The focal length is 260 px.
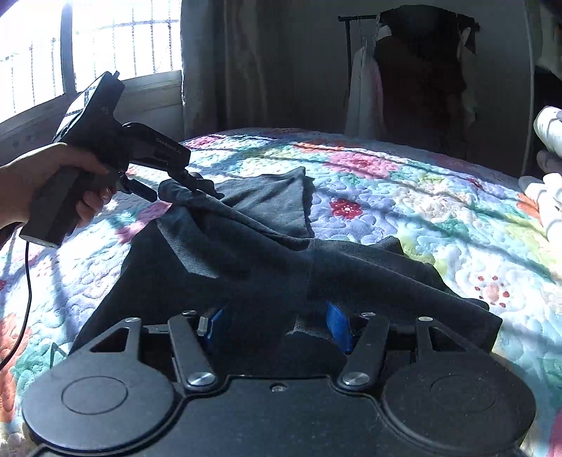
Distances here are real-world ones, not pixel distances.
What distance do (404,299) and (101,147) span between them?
0.957ft

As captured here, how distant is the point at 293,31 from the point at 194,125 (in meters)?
0.739

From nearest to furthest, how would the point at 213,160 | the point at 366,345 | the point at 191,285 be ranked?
the point at 366,345, the point at 191,285, the point at 213,160

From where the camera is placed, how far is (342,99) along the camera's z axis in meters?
1.118

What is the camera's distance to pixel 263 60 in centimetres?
109.7

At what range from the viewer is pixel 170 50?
3.864 ft

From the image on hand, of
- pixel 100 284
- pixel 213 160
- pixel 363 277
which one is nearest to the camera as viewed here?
pixel 363 277

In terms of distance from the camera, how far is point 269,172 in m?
0.490

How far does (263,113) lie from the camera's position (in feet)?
3.996

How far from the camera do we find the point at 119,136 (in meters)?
0.211

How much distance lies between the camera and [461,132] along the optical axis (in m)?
0.726

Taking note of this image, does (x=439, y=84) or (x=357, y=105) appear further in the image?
(x=357, y=105)

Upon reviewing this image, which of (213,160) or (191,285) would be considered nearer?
(191,285)

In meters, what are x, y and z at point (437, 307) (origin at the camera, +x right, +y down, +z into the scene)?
(0.104, 0.041, 0.145)

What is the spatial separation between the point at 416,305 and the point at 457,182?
1.253ft

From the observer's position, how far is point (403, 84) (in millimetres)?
765

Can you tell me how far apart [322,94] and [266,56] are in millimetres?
359

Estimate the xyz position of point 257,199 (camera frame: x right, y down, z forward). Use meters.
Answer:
(-0.029, -0.061, 0.357)

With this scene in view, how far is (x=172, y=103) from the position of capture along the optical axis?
3.678 ft

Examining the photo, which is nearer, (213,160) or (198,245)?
(198,245)

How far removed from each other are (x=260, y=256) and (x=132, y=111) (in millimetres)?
1195

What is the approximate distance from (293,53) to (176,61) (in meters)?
0.707

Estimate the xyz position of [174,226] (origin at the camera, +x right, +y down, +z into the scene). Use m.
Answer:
(-0.119, -0.020, 0.283)
